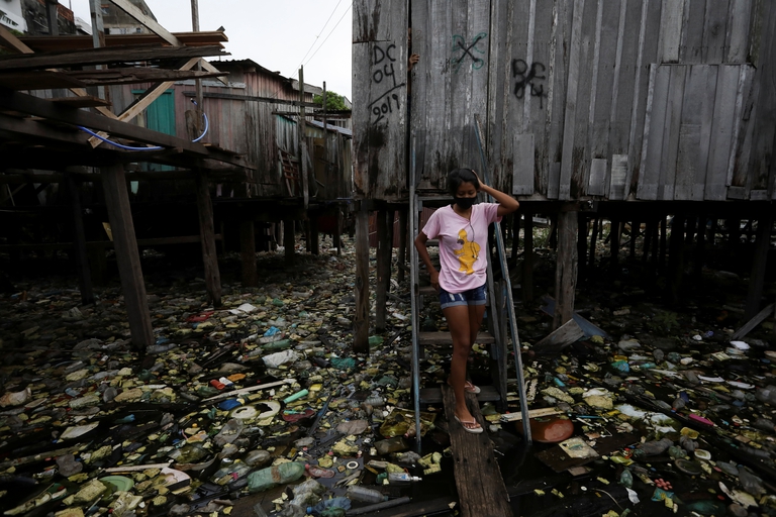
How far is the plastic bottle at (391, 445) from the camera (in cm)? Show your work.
Endpoints: (375, 449), (405, 442)
Physical size ≈ 24.9 cm
Size in the image = √((405 − 375)² + (449 − 442)²) = 31 px
Focal length ≈ 390 px
Distance from the camera = focal length × physical size ÷ size in the image = 390 × 24.9 ÷ 31 = 313.3 cm
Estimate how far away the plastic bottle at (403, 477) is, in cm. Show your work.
Endpoints: (388, 477), (421, 477)
Physical size ≈ 23.7 cm
Size in the image = 421 − 388 = 33 px
Distance from the camera = focal length × physical size ÷ size in the image = 390 × 23.7 ÷ 33 = 280.1 cm
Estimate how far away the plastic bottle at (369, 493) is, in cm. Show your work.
Endpoints: (346, 490), (386, 500)
Physical size ≈ 27.4 cm
Size in the image = √((386 − 346)² + (500 − 490)²) = 41 px
Distance from the camera = focal length × physical size ÷ size in the image = 390 × 27.4 ÷ 41 = 260.6 cm
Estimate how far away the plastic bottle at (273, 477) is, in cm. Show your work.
Endpoints: (247, 484), (305, 467)
Physical size ≈ 42.5 cm
Size in the image = √((305 − 247)² + (484 − 467)²) = 60 px
Distance from the camera = focal length × physical size ÷ size in the image = 390 × 42.5 ÷ 60 = 276.2 cm
